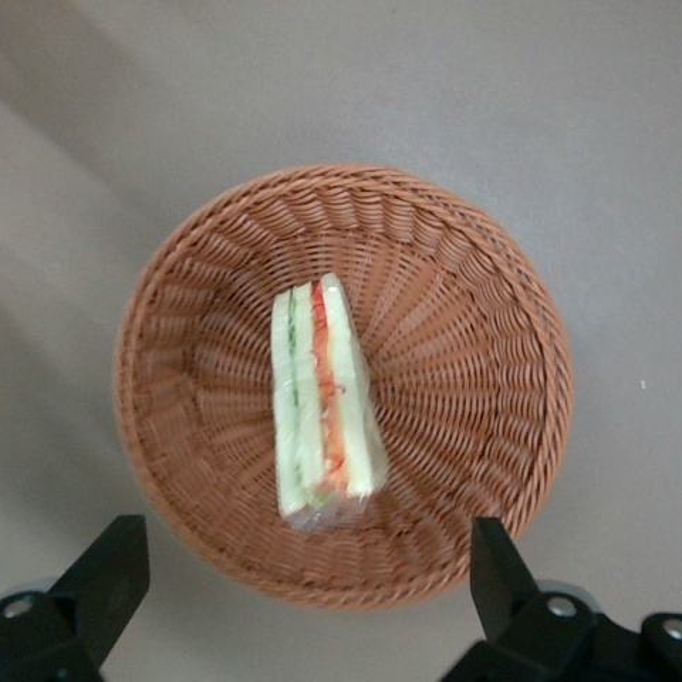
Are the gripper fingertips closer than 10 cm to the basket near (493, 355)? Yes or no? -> no
